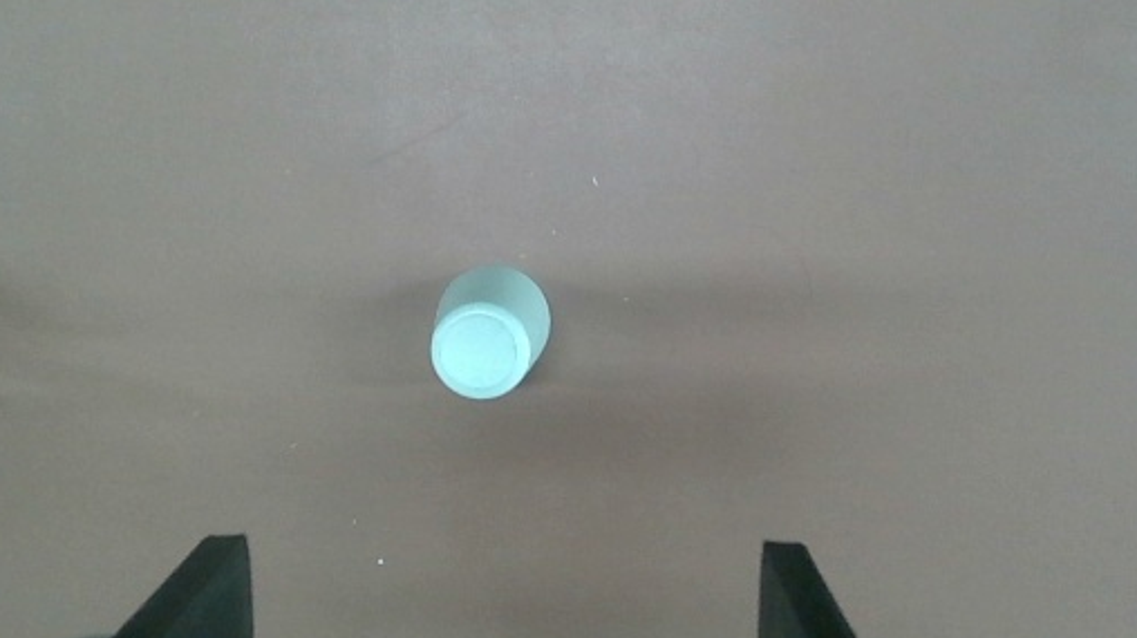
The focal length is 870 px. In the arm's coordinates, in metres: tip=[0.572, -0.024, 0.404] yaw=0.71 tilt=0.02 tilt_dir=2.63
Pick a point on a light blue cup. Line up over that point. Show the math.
Light blue cup: pixel (493, 316)
Going straight down, the gripper lands at: (554, 280)
Error right in the image ≈ -0.033 m
Error up in the image ≈ -0.008 m
Image right, in the arm's axes = (cos(yaw), sin(yaw)) = (cos(0.71), sin(0.71)) = (0.758, 0.652)
Image up, in the arm's axes = (-sin(yaw), cos(yaw)) = (-0.652, 0.758)
Move = error right × image right + error up × image up = -0.033 × (0.758, 0.652) + (-0.008) × (-0.652, 0.758) = (-0.020, -0.028) m
Target = tip + move = (0.572, -0.024) + (-0.020, -0.028) = (0.552, -0.052) m
Length of the move = √((-0.020)² + (-0.028)²) = 0.034 m
Already lined up (within 0.02 m)? 0.034 ≥ 0.02, so no
